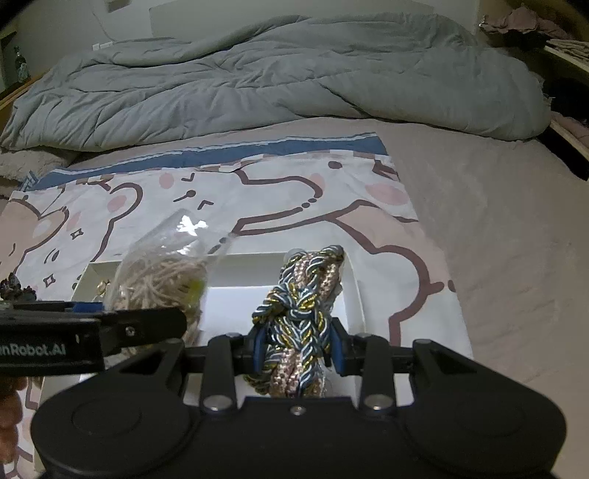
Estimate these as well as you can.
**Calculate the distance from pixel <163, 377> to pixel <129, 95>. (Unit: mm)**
Roughly 814 millimeters

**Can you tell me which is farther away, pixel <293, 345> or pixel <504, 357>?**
Pixel <504, 357>

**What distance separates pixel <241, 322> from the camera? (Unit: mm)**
Roughly 273 millimeters

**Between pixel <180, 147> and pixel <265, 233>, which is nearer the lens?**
Pixel <265, 233>

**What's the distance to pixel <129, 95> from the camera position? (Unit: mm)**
Roughly 553 millimeters

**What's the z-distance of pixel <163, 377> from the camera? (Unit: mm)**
Roughly 62 millimeters

